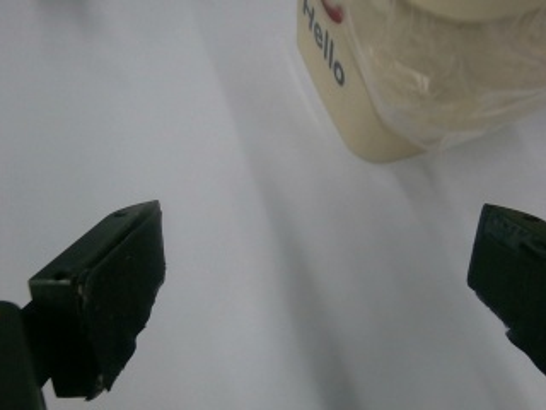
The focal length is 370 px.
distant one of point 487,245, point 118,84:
point 118,84
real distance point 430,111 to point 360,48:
0.05m
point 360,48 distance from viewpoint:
0.18m
